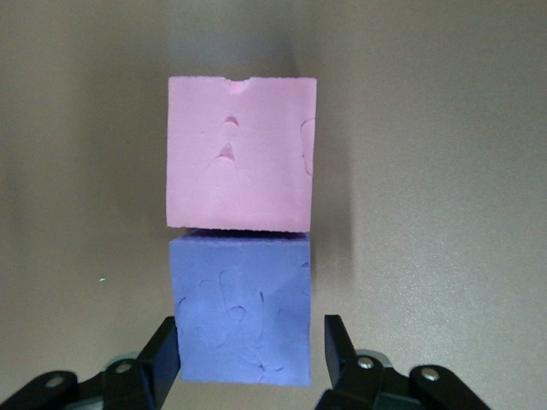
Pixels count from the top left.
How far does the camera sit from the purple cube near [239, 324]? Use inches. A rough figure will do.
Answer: around 5 inches
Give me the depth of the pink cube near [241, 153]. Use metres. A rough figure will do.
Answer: around 0.13 metres
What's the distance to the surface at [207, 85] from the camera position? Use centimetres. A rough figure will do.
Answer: around 13 centimetres
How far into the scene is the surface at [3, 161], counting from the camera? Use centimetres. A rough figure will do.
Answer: around 21 centimetres
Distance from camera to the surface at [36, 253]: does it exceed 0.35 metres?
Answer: nope
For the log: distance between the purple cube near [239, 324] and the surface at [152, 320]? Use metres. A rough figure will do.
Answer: around 0.10 metres
